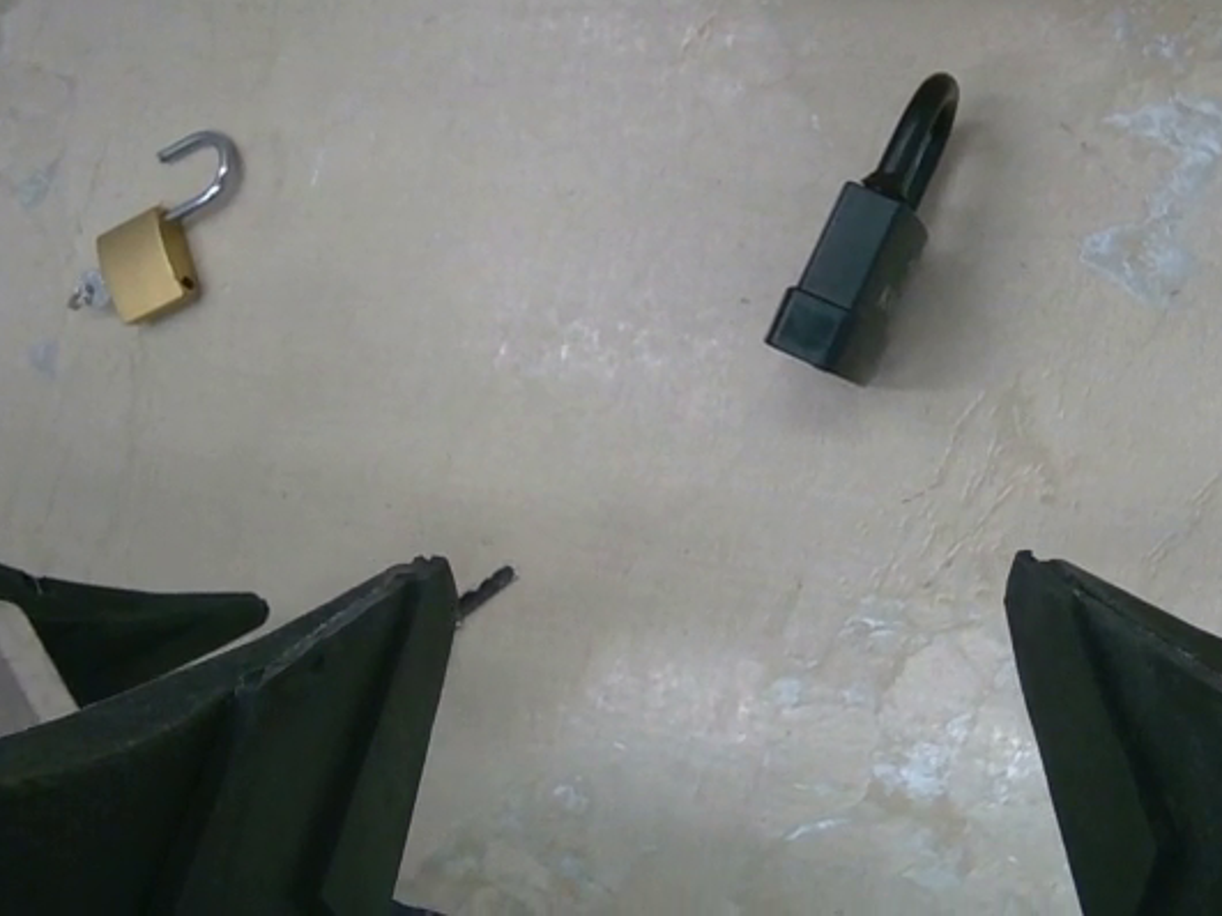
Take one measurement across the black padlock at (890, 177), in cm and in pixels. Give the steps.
True size: about 8.6 cm
Edge pixels: (814, 367), (932, 74)
Apparent size = sqrt((932 - 814)^2 + (367 - 74)^2) = 316 px
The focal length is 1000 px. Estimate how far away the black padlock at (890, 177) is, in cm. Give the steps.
Distance = focal length * true size / apparent size = 1000 * 8.6 / 316 = 27.2 cm
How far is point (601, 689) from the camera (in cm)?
33.3
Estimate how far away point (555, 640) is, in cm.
33.7
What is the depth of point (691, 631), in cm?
32.3
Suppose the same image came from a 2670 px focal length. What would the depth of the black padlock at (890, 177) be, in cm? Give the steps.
Distance = focal length * true size / apparent size = 2670 * 8.6 / 316 = 72.7 cm
